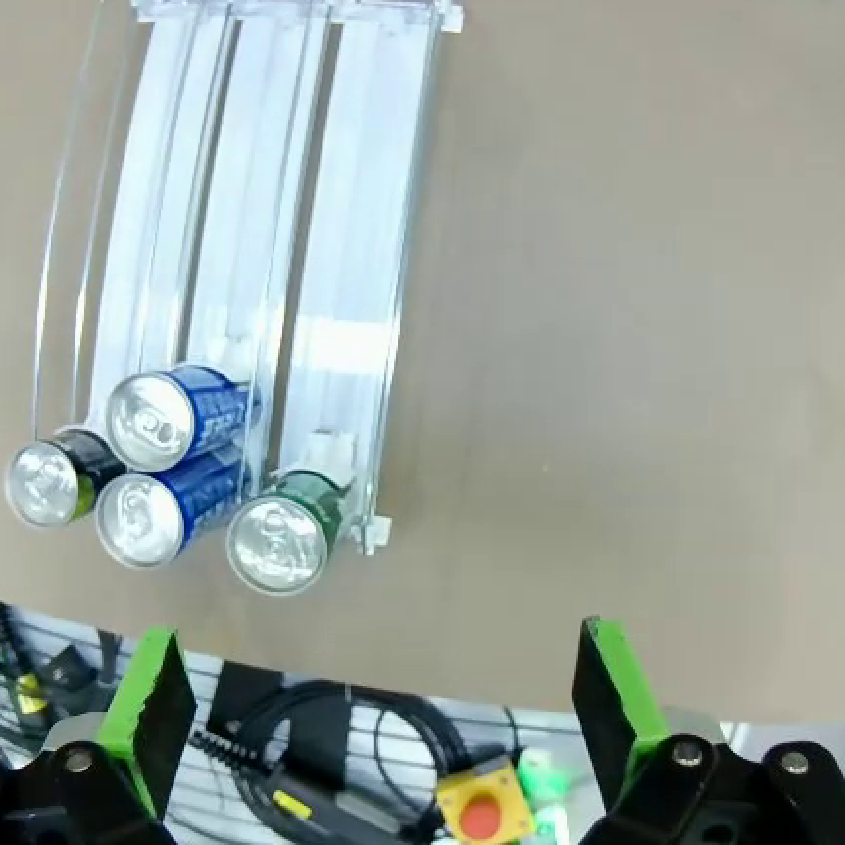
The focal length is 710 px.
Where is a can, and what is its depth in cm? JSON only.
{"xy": [151, 516], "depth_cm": 35.4}
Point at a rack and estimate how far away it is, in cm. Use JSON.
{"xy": [234, 191], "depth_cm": 46.9}
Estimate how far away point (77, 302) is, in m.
0.492
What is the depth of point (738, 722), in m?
0.485
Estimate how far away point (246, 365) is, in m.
0.477
